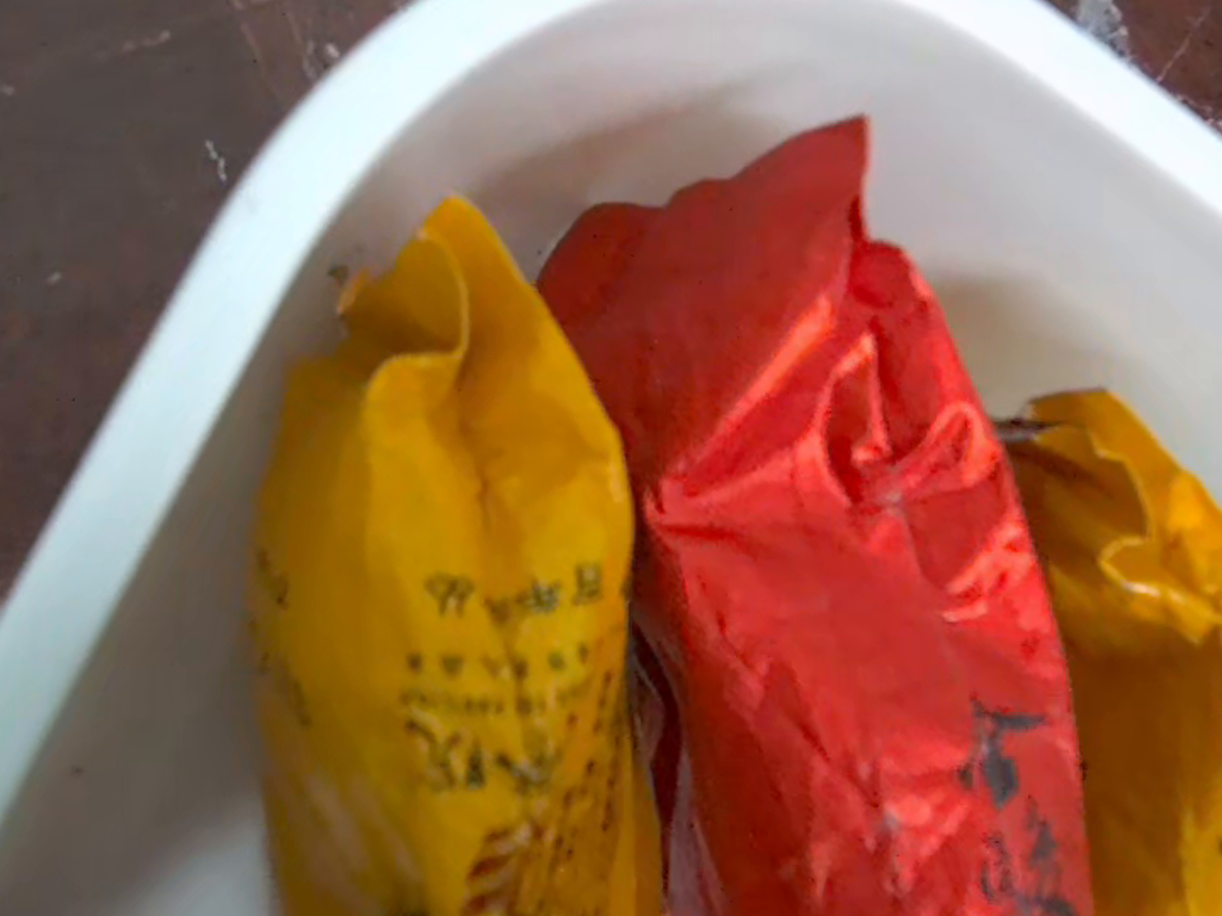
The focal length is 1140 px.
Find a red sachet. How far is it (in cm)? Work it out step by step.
Position in the image: (842, 604)
Endpoints: (679, 777), (1069, 696)
Apparent size = √((1069 - 679)² + (777 - 696)²) = 398 px
Actual size ≈ 3.5 cm
Depth = focal length · actual size / apparent size = 1140 · 3.5 / 398 = 10.0 cm
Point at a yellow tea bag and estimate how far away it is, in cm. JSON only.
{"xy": [444, 505], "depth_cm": 8.2}
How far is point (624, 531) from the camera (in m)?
0.088
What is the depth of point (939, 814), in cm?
9.7
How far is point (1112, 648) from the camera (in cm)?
10.8
